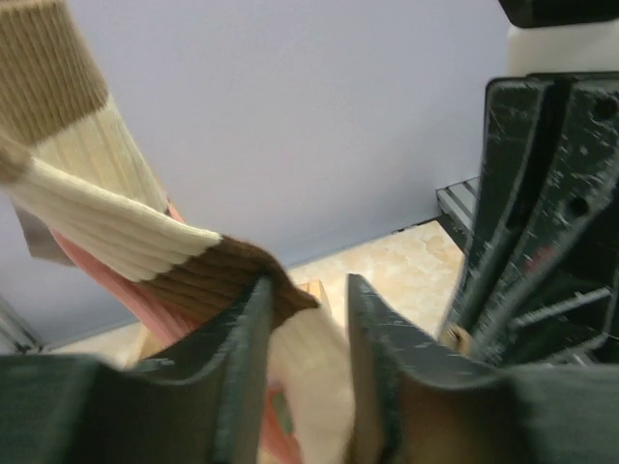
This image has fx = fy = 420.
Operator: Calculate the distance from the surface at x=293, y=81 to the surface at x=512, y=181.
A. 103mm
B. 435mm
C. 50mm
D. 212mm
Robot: B
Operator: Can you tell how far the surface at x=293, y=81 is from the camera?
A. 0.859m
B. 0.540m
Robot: B
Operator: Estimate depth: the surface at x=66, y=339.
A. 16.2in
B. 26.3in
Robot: B
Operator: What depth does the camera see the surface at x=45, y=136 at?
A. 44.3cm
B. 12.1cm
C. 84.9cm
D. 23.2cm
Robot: B
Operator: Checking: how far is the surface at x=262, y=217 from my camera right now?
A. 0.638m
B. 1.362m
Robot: A
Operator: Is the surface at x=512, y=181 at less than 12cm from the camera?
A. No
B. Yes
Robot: A
